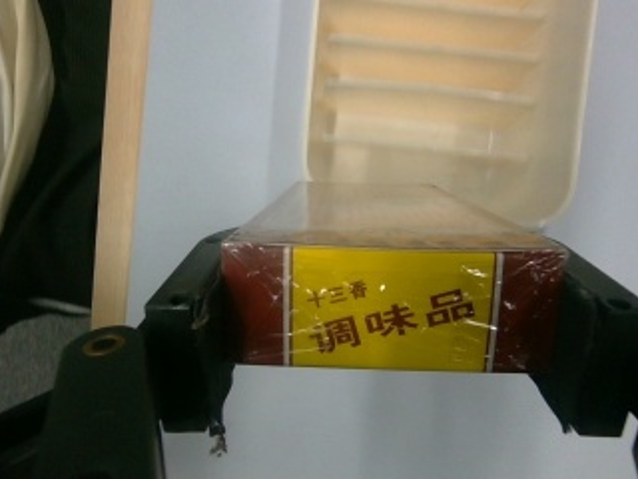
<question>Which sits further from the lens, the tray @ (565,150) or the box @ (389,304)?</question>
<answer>tray</answer>
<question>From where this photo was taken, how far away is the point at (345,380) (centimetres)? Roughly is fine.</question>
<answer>33</answer>
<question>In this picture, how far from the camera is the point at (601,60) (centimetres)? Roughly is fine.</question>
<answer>30</answer>
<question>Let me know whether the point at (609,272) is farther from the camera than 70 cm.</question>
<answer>nope</answer>
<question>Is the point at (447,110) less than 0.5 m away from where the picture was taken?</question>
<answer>yep</answer>
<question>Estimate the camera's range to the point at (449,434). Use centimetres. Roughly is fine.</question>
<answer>33</answer>
